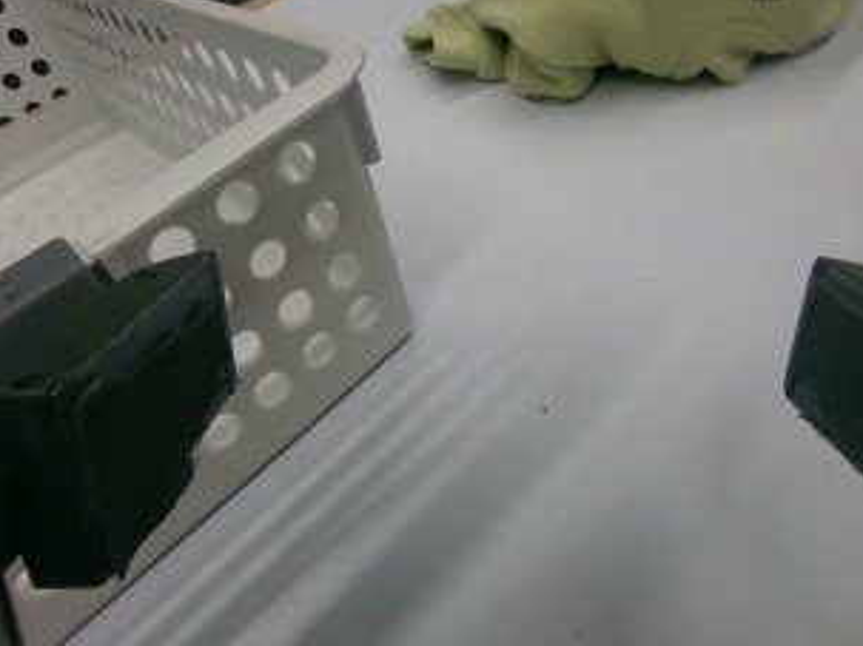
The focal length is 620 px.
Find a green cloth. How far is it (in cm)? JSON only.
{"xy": [670, 21], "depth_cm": 21.6}
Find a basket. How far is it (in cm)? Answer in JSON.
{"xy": [115, 169], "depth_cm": 29.7}
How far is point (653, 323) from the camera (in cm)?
16.5
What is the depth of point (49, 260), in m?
0.093
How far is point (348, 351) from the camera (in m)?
0.161
